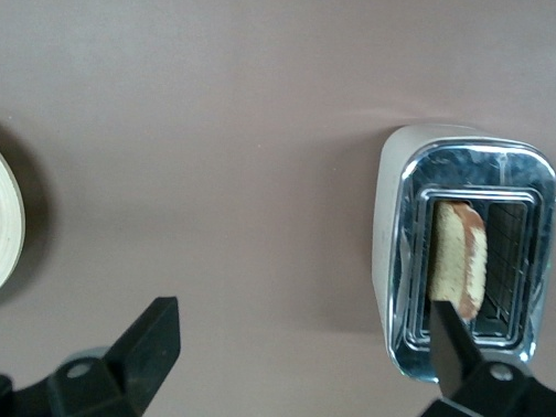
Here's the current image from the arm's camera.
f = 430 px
- depth of the bread
Use mm. Reply in plain English.
- Around 374mm.
- need to line up on the toaster, how much each way
Use mm. Reply in plain English.
- Approximately 101mm to the right and 24mm up.
- Determine the left-right offset of the bread from the fingertips. Use mm. Reply in plain English.
- It's 119mm to the right.
- What's the along-axis gap between the gripper tips and the toaster (mm)? Reply in plain English.
- About 229mm, forward only.
